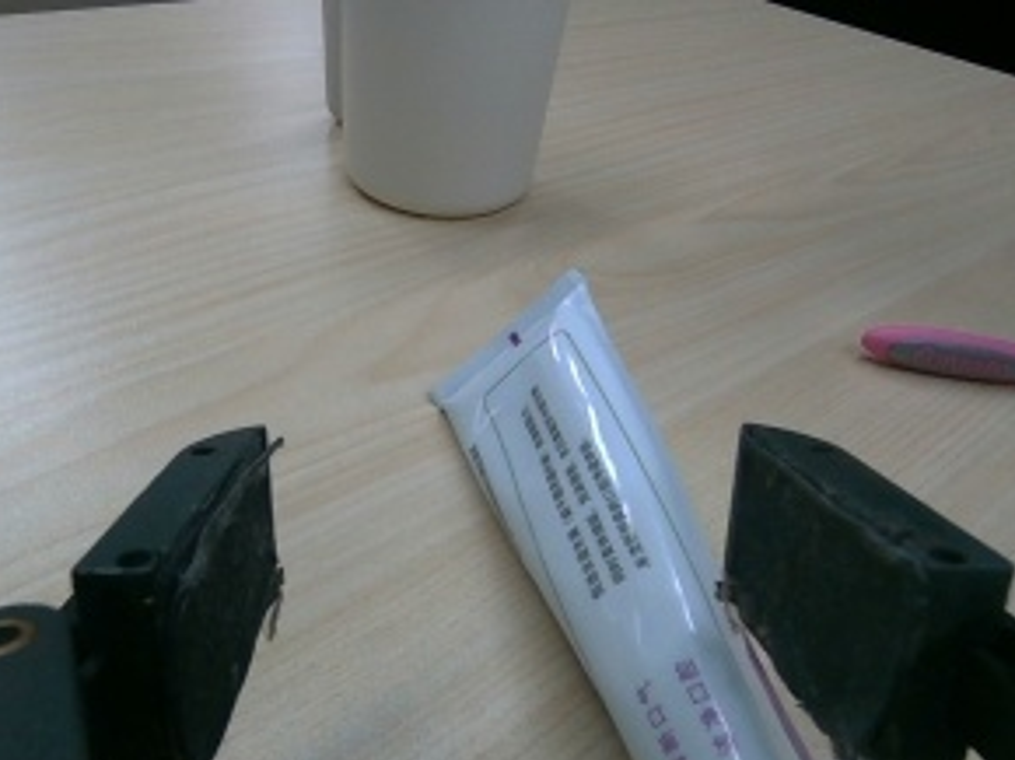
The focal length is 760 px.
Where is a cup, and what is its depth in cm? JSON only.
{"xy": [442, 64], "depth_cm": 22.0}
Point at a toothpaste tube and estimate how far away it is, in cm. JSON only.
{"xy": [540, 401], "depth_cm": 15.3}
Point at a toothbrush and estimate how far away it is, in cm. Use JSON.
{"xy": [943, 351], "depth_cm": 20.9}
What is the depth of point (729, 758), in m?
0.09
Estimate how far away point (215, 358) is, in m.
0.19
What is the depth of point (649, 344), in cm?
21.2
